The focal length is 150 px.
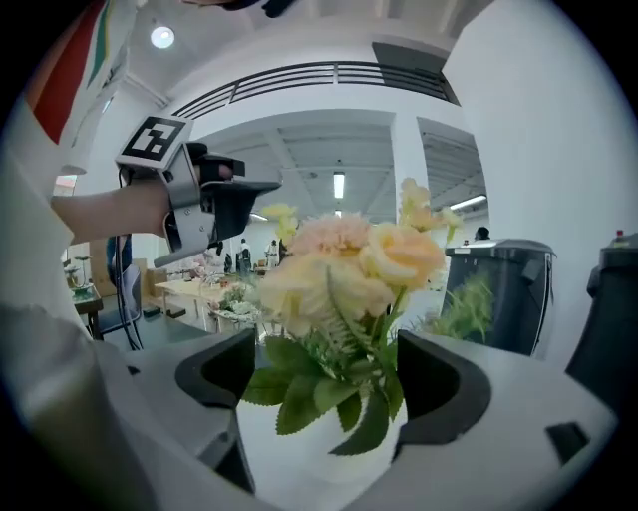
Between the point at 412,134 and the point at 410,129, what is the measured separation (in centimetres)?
6.2

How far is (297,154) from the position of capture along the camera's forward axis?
2241 millimetres

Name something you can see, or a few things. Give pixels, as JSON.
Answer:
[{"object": "white vase", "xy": [329, 443]}, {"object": "drooping leaves", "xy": [329, 399]}]

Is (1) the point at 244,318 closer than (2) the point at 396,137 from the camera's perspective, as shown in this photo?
Yes

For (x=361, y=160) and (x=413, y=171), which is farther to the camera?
(x=361, y=160)

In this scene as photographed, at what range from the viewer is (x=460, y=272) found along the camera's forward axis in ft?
2.253

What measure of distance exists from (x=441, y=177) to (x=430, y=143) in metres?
1.237

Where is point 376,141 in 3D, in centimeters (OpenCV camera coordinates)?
(80.1, -166.4, 179.2)

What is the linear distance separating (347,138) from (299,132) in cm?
67.5

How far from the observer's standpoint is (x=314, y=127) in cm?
161.8

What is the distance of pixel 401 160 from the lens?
1120mm

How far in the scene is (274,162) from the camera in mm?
2470

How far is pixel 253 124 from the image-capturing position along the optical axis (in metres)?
1.257

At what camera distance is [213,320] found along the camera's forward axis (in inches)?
89.45

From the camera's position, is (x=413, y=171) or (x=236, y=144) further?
(x=236, y=144)

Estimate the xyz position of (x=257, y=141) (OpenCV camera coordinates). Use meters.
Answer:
(-0.945, -1.732, 1.844)

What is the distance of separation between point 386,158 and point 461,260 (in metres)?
2.275

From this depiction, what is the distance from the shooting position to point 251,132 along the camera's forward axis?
137.2 centimetres
